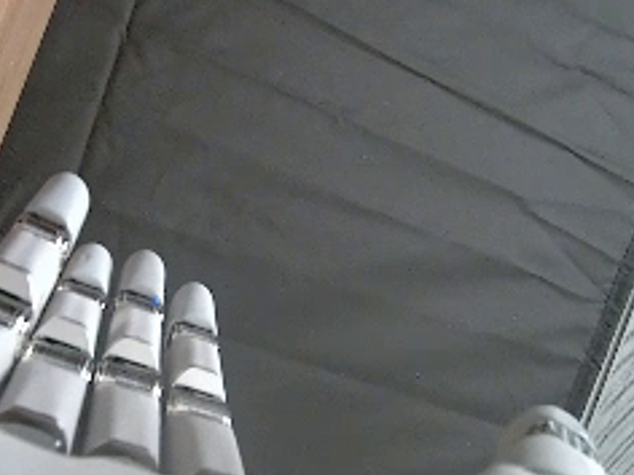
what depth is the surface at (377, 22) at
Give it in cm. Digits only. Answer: 82
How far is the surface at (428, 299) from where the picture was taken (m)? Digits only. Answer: 0.85
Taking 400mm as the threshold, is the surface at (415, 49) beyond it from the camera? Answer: Yes.
